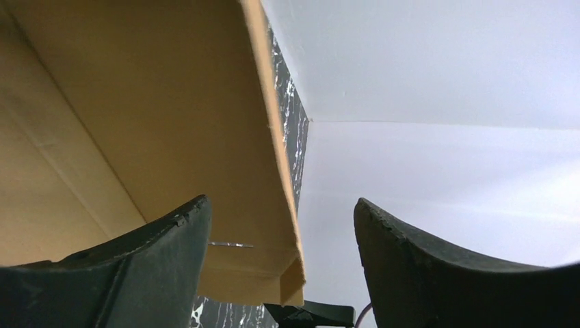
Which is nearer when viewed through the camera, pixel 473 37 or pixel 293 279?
pixel 293 279

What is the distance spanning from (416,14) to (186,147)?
489 millimetres

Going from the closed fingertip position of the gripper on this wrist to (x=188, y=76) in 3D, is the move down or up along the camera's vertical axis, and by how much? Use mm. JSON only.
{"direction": "up", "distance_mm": 63}

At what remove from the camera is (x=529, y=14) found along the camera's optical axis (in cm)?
47.4

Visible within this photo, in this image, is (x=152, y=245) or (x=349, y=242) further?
(x=349, y=242)

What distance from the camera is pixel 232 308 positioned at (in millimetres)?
447

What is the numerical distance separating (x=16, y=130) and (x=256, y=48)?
138mm

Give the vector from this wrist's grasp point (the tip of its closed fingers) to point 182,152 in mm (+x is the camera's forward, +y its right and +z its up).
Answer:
(35, -62, 27)

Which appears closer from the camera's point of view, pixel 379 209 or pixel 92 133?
pixel 379 209

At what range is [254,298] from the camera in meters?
0.27

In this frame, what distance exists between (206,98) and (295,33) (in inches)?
18.70

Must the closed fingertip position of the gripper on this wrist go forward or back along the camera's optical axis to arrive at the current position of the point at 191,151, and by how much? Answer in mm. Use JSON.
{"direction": "forward", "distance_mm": 32}

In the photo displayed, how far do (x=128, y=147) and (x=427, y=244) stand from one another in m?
0.19

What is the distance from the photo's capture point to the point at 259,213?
0.20 meters

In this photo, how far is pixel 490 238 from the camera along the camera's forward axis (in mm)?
762

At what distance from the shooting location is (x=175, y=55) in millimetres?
140

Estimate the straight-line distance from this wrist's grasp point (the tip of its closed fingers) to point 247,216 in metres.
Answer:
0.07

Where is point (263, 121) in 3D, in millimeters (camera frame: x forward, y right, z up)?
(154, -11, 23)

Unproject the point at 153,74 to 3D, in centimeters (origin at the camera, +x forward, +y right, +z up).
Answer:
(15.0, -6.7, 4.7)

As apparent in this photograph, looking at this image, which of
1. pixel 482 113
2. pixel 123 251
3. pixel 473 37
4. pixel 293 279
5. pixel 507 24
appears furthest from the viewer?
pixel 482 113

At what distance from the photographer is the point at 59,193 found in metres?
0.18

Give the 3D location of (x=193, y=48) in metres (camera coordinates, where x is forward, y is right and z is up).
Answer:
(0.135, -0.042, 0.054)

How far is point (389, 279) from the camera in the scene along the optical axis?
98mm

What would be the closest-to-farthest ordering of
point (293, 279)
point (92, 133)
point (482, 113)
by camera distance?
point (92, 133)
point (293, 279)
point (482, 113)

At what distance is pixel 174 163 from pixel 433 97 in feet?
2.39

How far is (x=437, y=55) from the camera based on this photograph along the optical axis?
588mm

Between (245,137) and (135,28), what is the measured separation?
0.07 meters
